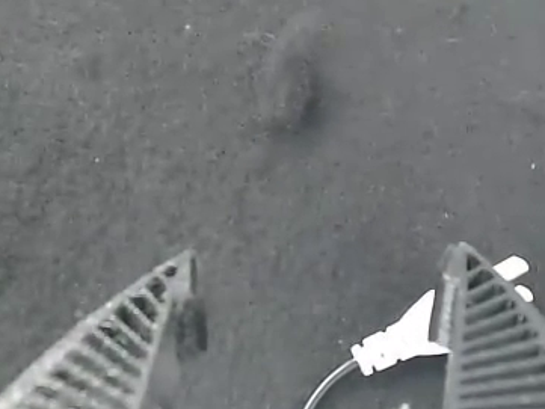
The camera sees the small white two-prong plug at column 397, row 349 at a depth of 19.3 centimetres.
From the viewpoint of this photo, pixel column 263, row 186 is 21.3 centimetres away.
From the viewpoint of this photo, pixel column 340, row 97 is 22.5 centimetres away.
